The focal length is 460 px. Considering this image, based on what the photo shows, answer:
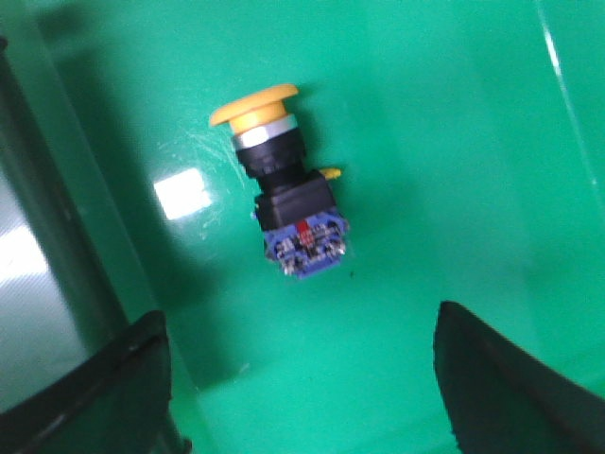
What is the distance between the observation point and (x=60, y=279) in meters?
0.150

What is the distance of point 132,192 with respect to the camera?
21.4cm

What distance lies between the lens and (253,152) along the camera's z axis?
0.188 meters

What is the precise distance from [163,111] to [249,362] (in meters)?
0.126

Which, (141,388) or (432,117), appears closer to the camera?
(141,388)

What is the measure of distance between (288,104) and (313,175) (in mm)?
41

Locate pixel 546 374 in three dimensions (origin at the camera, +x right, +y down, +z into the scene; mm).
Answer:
(43, 28, 82)

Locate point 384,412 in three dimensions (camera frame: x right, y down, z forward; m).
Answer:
(0.043, 0.099, 0.236)

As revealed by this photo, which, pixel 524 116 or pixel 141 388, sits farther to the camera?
pixel 524 116

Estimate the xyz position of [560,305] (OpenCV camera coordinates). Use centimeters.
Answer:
(13.3, 4.5, 24.0)

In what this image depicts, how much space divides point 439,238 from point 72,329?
6.48 inches

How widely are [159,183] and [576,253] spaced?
0.209 metres

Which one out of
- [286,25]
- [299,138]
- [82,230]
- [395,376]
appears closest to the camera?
[82,230]

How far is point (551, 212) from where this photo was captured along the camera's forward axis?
235 mm

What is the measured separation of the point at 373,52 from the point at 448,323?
151 millimetres

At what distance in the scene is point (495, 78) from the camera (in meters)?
0.225

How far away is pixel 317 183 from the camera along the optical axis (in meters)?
0.192

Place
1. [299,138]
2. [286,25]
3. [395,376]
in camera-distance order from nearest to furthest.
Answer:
[299,138]
[286,25]
[395,376]

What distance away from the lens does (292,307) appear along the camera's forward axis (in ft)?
0.744

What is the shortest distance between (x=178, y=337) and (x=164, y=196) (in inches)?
2.65

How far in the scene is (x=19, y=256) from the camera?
14.7 centimetres

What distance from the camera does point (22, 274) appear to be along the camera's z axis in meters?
0.148
